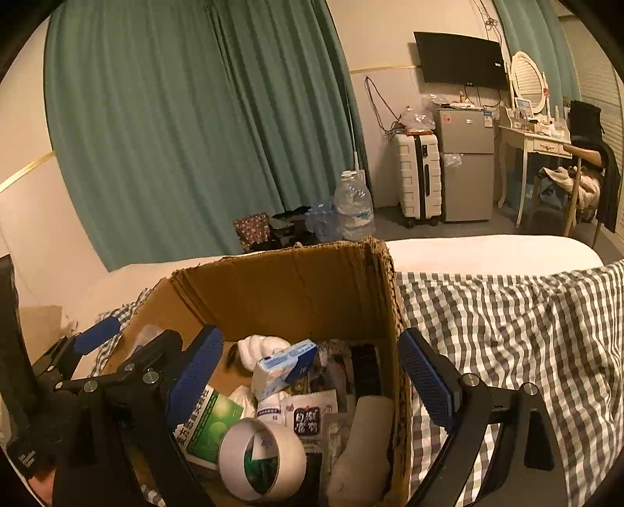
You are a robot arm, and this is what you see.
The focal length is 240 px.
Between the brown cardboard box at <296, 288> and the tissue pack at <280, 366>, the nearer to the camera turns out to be the tissue pack.
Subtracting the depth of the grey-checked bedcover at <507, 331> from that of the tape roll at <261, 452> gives -4.9 cm.
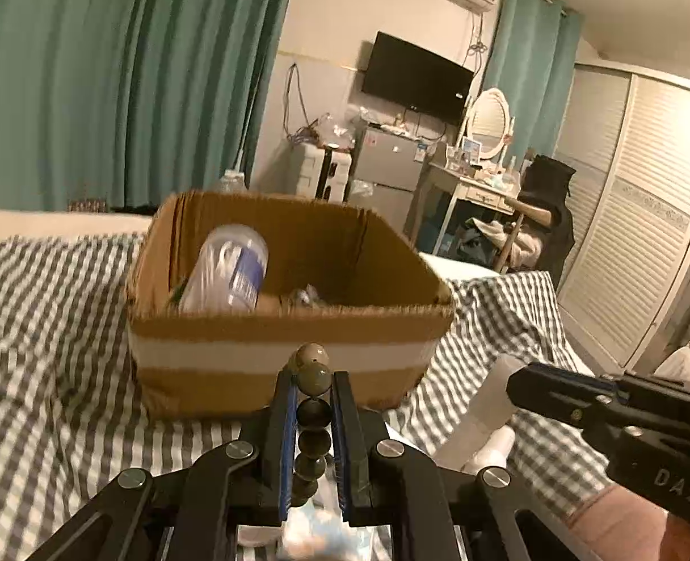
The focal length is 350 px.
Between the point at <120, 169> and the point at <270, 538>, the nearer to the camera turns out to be the point at <270, 538>.
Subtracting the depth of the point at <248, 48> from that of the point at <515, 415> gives -130.5 cm.
